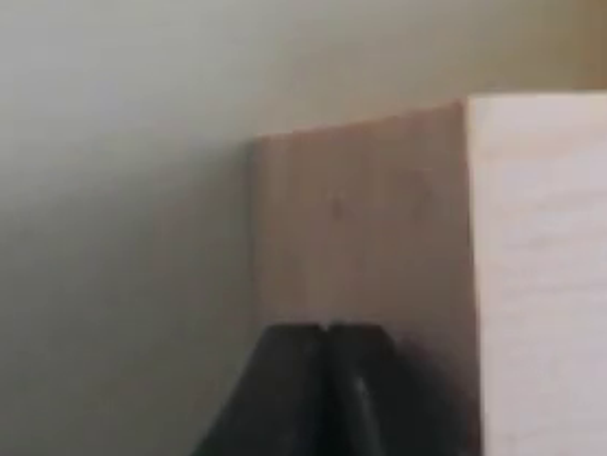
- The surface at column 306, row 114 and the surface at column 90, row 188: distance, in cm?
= 3.8
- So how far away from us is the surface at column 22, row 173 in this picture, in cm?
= 16.5
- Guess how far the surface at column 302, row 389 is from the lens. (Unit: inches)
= 3.9
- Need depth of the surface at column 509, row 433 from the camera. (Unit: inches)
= 3.8
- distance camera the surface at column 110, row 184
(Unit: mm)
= 170
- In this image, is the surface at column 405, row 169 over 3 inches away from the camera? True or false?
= True.
